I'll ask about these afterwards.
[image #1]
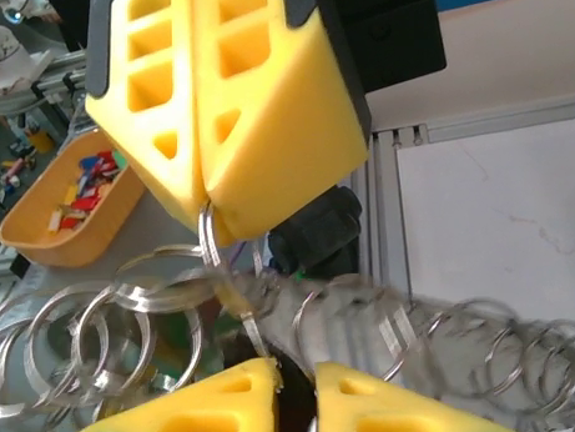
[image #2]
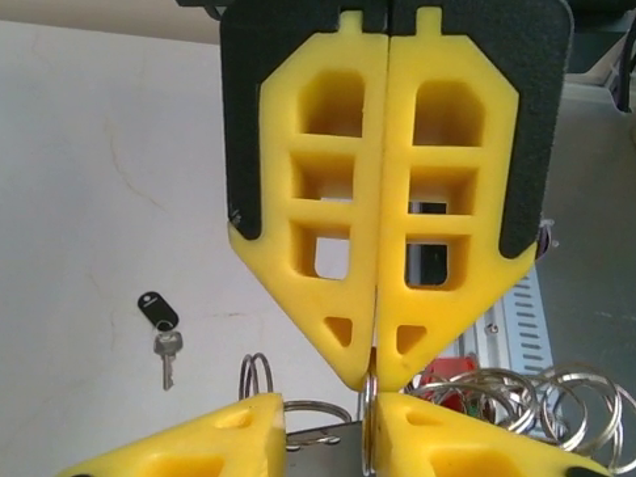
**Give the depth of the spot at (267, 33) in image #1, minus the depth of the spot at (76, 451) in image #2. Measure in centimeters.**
-31

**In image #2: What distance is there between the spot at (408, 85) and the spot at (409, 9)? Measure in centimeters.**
1

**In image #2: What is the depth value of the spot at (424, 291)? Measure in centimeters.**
9

